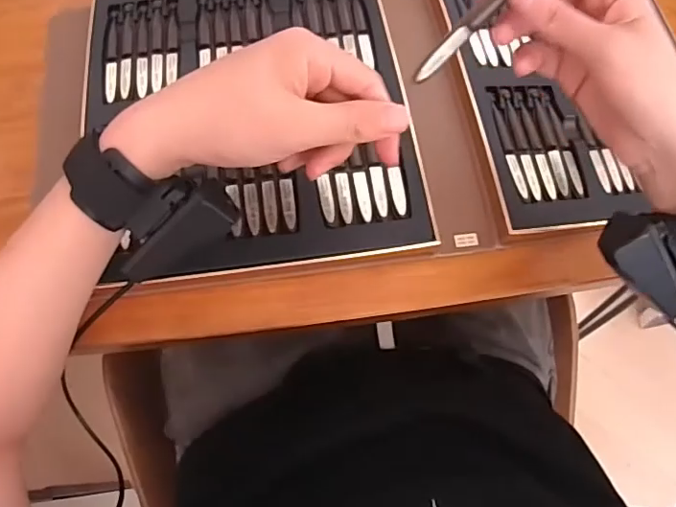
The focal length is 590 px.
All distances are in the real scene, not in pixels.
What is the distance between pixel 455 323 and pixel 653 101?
0.317m

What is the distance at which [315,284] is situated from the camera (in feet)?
1.215

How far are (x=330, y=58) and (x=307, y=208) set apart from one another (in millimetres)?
112

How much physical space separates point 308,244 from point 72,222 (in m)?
0.144

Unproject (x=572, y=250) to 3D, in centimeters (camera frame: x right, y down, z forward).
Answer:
(15.9, -0.1, 38.0)

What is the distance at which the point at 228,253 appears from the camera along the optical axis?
351 mm

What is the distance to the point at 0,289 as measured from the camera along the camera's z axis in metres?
0.261

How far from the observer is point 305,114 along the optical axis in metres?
0.278

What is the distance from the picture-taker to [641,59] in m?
0.248

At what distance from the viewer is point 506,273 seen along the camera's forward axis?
1.242 ft

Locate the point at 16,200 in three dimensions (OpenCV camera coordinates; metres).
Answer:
(-0.230, -0.037, 0.377)

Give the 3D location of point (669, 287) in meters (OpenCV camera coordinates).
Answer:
(0.186, 0.020, 0.294)

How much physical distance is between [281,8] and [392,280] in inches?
8.67

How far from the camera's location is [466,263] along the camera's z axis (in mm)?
379

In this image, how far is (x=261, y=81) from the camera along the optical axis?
0.882 feet

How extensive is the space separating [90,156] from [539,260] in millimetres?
284

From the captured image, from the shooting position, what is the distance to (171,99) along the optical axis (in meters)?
0.268
